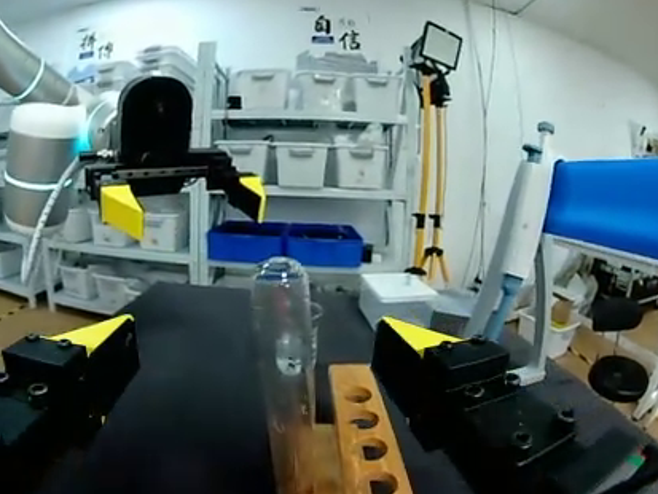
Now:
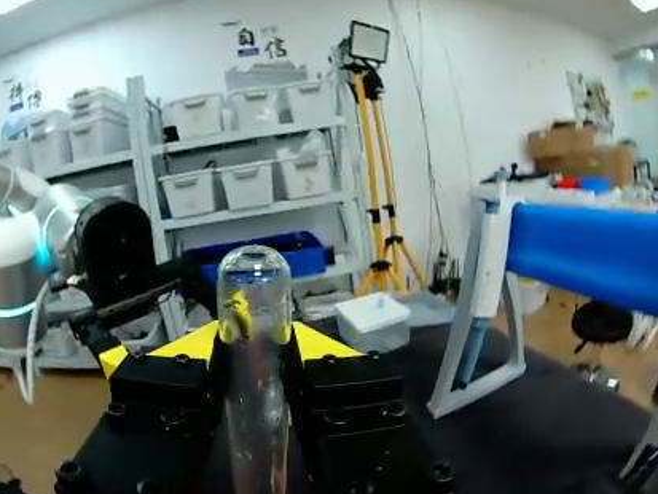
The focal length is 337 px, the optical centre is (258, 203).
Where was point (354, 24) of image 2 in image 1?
[429, 25]
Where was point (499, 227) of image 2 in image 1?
[540, 176]
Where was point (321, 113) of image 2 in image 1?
[384, 109]
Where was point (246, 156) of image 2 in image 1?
[304, 137]
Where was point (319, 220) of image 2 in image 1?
[364, 218]
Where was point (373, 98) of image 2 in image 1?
[438, 104]
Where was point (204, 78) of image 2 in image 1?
[276, 57]
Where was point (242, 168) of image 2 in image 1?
[299, 146]
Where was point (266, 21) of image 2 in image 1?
[345, 13]
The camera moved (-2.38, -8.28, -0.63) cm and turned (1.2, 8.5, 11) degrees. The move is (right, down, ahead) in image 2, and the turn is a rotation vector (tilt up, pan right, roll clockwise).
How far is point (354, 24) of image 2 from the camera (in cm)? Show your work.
Same point in image 1: (429, 25)
Lens distortion: too large to triangulate
Estimated depth ≈ 146.6 cm
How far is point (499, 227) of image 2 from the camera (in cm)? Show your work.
Same point in image 1: (540, 176)
Lens distortion: too large to triangulate
Estimated depth ≈ 25.6 cm
